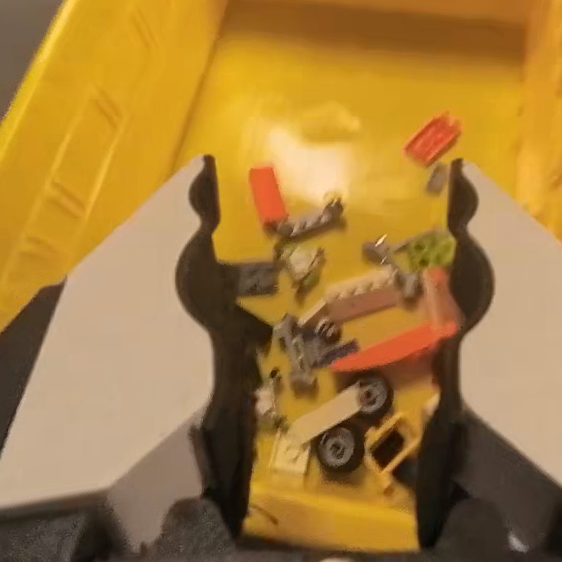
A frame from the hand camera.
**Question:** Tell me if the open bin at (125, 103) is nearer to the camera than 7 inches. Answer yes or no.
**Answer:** No

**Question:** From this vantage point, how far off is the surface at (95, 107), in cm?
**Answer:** 24.1 centimetres

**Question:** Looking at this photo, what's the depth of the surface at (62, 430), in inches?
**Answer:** 2.9 inches

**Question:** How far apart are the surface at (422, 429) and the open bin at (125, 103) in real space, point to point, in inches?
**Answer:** 7.8 inches

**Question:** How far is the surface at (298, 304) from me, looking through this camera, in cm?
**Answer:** 26.9 centimetres

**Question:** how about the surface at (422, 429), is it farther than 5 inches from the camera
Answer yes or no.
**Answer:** Yes

